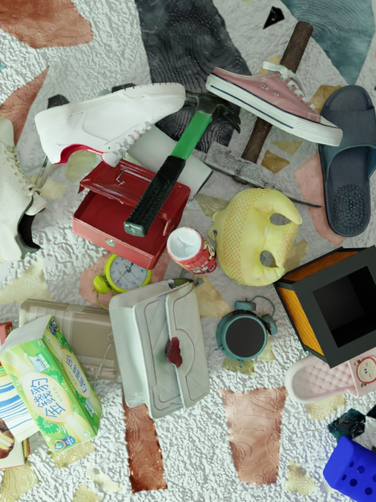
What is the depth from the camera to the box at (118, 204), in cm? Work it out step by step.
Opposite edges: (79, 183), (178, 225)
Physical size across the view ≈ 17.5 cm
Apparent size = √((178 − 79)² + (225 − 183)²) = 108 px
Focal length ≈ 640 px
Distance = focal length × physical size ÷ apparent size = 640 × 17.5 ÷ 108 = 103.7 cm
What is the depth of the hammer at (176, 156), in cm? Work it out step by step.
Opposite edges: (214, 94), (144, 236)
Physical size across the view ≈ 24.7 cm
Apparent size = √((214 − 144)² + (236 − 94)²) = 158 px
Distance = focal length × physical size ÷ apparent size = 640 × 24.7 ÷ 158 = 100.1 cm
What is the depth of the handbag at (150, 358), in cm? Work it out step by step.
Opposite edges: (150, 284), (169, 413)
Physical size across the view ≈ 21.1 cm
Apparent size = √((169 − 150)² + (413 − 284)²) = 130 px
Distance = focal length × physical size ÷ apparent size = 640 × 21.1 ÷ 130 = 103.9 cm
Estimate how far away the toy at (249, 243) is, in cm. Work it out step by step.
Opposite edges: (255, 188), (255, 286)
Physical size across the view ≈ 16.5 cm
Apparent size = 286 − 188 = 98 px
Distance = focal length × physical size ÷ apparent size = 640 × 16.5 ÷ 98 = 107.8 cm
